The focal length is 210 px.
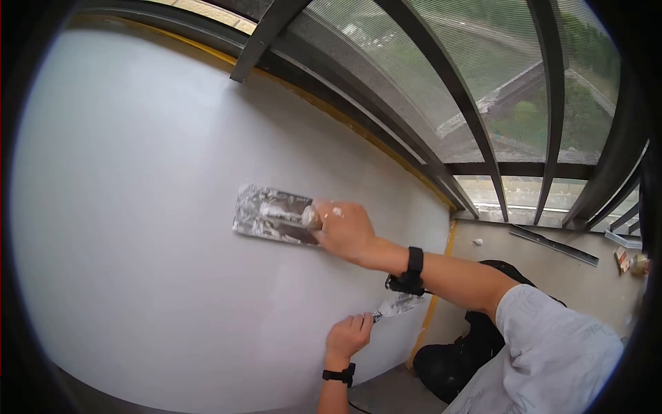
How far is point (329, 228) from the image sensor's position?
305mm

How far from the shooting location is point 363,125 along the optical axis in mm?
394

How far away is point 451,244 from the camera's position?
0.77m

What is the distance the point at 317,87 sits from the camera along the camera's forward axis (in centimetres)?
31.0

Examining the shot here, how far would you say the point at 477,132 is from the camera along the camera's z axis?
0.811ft

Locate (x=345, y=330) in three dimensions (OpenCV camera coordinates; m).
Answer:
(0.026, 0.268, 0.400)

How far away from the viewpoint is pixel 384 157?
0.51 metres

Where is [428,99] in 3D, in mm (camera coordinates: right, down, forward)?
(207, -230, 383)

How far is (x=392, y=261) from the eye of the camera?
0.948 ft

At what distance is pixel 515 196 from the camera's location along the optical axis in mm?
580

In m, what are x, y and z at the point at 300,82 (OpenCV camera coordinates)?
(-0.053, -0.199, 0.299)

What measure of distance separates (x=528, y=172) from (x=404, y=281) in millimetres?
621

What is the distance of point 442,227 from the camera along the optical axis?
29.12 inches

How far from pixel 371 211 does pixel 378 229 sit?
49 mm

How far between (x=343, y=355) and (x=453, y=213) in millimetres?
683

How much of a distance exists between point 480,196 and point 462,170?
421 mm
